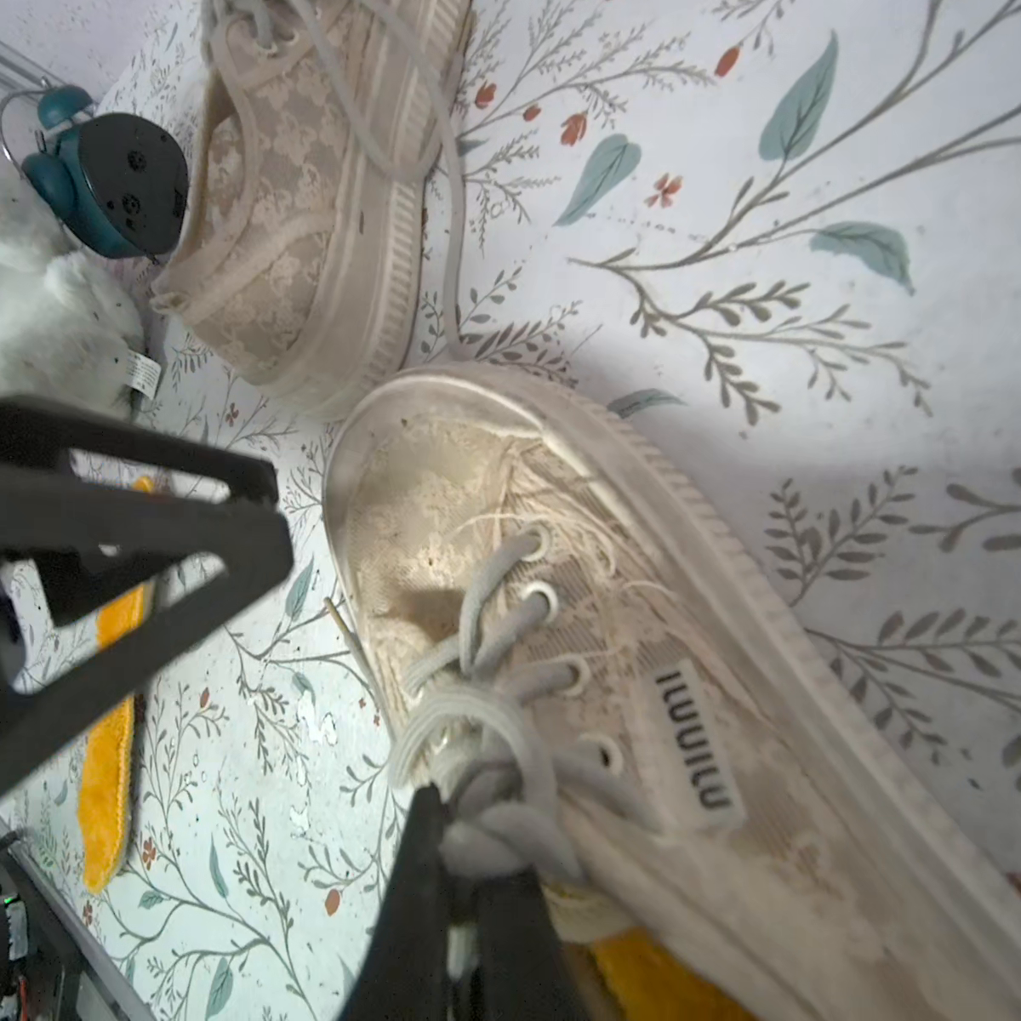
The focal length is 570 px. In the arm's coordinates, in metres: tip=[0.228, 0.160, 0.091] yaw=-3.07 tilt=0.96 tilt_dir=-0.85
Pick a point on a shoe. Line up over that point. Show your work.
Shoe: pixel (291, 278)
Going straight down, the gripper lands at: (662, 760)
Gap right in the picture ≈ -0.103 m
Gap up in the picture ≈ 0.152 m
Picture right, in the arm's axes = (cos(yaw), sin(yaw)) = (cos(-3.07), sin(-3.07)) = (-0.997, -0.072)
Picture up, in the arm's axes = (-sin(yaw), cos(yaw)) = (0.072, -0.997)
Move = gap right · picture right + gap up · picture up = -0.103 · (-0.997, -0.072) + 0.152 · (0.072, -0.997) = (0.114, -0.144) m
Goal = tip + move = (0.228, 0.160) + (0.114, -0.144) = (0.342, 0.016) m
Length of the move = √(0.114² + (-0.144)²) = 0.184 m
Lined up already (within 0.02 m)? 0.184 ≥ 0.02, so no
